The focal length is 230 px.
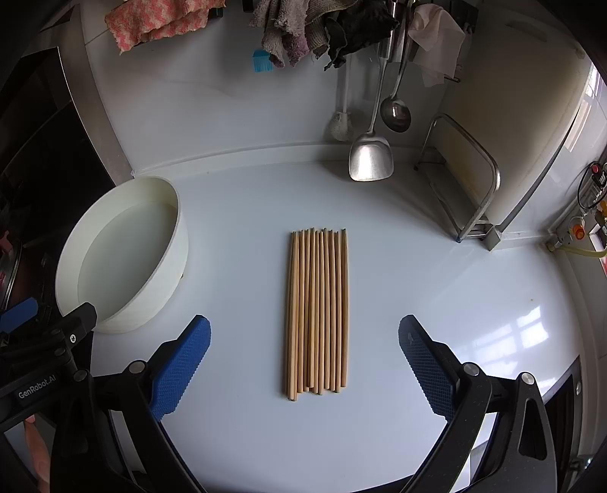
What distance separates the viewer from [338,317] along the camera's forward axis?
0.291 meters

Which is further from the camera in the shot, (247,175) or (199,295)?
(247,175)

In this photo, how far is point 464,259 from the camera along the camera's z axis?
34.3 centimetres

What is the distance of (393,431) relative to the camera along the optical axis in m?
0.211

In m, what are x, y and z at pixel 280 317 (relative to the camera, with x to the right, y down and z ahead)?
(-0.031, 0.078, 0.295)

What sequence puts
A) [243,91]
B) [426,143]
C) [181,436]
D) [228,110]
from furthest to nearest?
[426,143] > [228,110] > [243,91] > [181,436]

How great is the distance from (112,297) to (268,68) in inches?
16.70

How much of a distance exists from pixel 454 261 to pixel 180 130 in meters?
0.572

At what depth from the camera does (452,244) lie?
1.180 feet

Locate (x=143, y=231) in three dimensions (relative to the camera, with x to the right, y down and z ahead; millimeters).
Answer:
(-282, -46, 339)

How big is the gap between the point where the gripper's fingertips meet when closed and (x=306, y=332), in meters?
0.162

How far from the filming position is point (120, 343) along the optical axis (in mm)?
257

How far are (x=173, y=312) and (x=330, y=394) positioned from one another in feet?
0.786

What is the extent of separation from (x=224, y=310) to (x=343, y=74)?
43.9cm

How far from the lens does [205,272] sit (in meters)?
0.329

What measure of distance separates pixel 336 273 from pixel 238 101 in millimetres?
352

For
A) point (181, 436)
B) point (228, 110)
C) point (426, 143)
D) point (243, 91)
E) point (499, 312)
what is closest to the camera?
point (181, 436)

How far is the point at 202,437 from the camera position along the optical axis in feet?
0.662

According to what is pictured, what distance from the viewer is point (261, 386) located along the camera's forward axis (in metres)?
0.246

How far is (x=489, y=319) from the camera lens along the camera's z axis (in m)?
0.282

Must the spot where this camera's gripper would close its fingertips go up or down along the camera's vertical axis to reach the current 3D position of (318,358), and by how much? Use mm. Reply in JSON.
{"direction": "down", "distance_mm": 85}

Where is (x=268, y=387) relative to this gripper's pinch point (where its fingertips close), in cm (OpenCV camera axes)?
(-4.4, 11.9, 11.6)

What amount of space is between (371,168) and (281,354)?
35.5 centimetres

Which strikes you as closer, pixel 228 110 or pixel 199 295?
pixel 199 295

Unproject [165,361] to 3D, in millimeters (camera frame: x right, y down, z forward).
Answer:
(-51, 39, 69)

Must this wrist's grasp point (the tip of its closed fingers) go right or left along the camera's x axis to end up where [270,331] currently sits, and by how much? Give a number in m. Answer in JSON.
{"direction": "left", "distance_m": 0.044}
